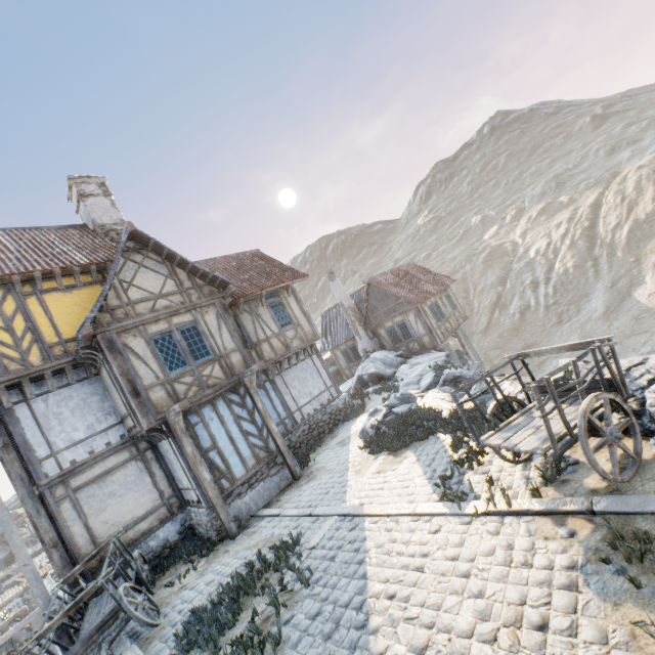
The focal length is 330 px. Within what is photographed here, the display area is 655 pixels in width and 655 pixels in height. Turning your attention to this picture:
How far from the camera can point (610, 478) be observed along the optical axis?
4.35m

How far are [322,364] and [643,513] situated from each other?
1291cm

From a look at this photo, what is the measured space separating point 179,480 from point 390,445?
23.5 feet

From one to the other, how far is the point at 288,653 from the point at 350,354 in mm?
21576

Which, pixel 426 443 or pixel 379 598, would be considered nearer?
pixel 379 598

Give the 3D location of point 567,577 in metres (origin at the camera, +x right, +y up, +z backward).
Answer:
(2.72, -2.84, -3.72)

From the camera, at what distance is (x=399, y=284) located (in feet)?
73.9

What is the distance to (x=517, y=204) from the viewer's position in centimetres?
6506

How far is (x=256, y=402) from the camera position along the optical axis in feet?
36.7

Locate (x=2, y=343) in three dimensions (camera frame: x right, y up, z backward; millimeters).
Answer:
(-9209, -450, -9281)

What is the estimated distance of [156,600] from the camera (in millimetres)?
8305

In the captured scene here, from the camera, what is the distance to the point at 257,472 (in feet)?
35.8

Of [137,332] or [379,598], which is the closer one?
[379,598]

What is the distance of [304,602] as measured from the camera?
5508 mm

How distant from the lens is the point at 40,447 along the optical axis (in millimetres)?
9414

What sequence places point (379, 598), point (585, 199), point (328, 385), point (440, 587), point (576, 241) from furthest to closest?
1. point (585, 199)
2. point (576, 241)
3. point (328, 385)
4. point (379, 598)
5. point (440, 587)

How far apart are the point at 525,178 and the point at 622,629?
9314 centimetres

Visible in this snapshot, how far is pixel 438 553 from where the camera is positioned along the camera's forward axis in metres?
5.02

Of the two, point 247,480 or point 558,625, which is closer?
point 558,625

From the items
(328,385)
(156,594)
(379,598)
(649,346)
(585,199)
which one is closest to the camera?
(379,598)

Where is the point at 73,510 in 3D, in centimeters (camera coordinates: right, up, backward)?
(-727, -522, -936)

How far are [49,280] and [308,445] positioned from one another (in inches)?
432

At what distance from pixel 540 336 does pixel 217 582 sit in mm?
38555
